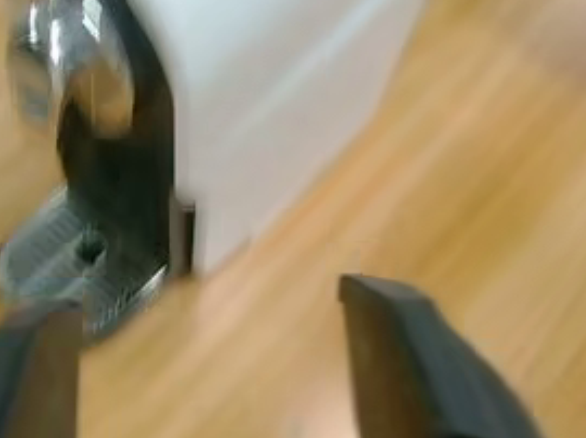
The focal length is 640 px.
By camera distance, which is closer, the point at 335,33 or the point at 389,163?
the point at 335,33

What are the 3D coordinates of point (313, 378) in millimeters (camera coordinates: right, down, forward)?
(13, 94, 378)

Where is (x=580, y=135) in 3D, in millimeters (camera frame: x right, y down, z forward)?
(202, -55, 515)

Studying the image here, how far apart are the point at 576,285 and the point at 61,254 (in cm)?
32.6

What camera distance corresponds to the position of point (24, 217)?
398 millimetres

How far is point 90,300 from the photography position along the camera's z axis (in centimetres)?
35.0

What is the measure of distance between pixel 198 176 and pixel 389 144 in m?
0.222

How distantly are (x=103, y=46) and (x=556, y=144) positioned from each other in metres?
0.371

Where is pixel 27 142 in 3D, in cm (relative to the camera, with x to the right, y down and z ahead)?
(-17.6, -5.2, 42.7)

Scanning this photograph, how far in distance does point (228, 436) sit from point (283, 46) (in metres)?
0.204

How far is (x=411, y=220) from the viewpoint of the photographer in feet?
1.478

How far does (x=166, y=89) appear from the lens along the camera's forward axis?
245mm

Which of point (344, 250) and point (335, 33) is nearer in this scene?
point (335, 33)

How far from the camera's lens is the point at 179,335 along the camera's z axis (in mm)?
376

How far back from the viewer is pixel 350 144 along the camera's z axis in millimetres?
467

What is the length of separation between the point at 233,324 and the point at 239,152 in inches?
4.76

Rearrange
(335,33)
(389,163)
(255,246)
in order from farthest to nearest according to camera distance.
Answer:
(389,163)
(255,246)
(335,33)

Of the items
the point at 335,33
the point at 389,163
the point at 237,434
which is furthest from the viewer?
the point at 389,163

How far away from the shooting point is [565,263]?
1.486ft

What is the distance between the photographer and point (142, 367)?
0.361 m

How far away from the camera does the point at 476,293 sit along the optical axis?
429mm

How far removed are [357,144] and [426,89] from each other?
7.4 cm
